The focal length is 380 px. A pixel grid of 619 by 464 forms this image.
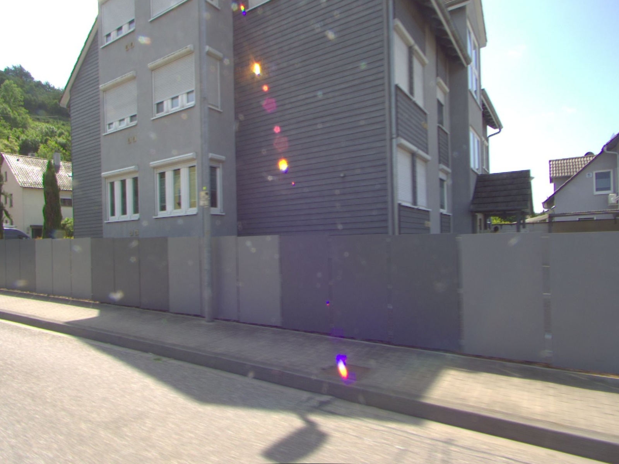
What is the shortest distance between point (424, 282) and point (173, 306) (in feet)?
15.9

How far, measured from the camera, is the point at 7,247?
11159 mm

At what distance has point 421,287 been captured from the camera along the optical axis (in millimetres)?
4900

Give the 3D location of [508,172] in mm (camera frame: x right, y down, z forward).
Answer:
(7073, -2031, 13591)

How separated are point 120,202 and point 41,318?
530 centimetres

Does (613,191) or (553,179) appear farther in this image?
(553,179)

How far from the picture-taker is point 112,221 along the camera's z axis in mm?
11745

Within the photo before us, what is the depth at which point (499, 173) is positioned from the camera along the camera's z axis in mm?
13752

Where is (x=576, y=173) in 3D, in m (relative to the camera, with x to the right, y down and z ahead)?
(18.01, -3.84, 25.85)

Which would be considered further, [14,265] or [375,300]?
[14,265]

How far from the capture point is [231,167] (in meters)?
10.4

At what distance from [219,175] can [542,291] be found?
798 cm

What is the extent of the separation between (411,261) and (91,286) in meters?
7.54

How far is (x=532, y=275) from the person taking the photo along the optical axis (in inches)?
167

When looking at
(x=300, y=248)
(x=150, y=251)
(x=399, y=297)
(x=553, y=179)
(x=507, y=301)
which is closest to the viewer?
(x=507, y=301)

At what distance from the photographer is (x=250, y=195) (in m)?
10.2

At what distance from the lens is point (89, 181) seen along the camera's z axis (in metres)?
14.8

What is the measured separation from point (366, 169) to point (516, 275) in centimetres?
458

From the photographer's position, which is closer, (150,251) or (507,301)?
(507,301)

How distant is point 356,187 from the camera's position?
8.54 m

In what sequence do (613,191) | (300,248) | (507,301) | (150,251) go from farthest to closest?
1. (613,191)
2. (150,251)
3. (300,248)
4. (507,301)

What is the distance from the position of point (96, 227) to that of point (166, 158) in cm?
633

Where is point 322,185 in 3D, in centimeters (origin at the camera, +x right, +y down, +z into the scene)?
(30, -106, 902)
